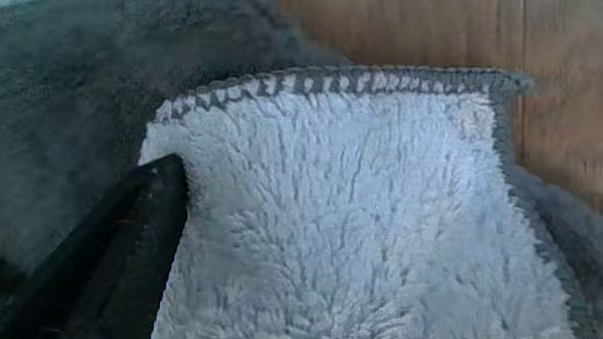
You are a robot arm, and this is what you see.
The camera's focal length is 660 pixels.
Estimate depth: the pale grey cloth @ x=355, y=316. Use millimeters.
121
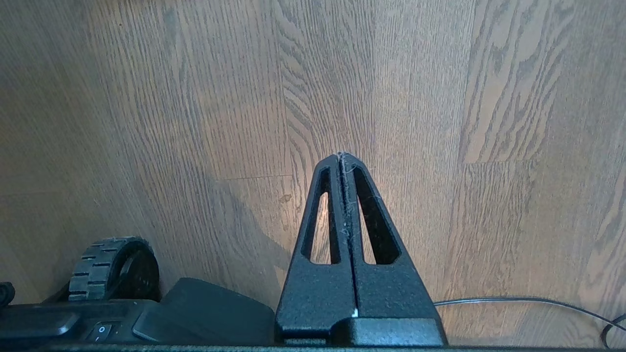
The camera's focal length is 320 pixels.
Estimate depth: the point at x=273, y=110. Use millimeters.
442
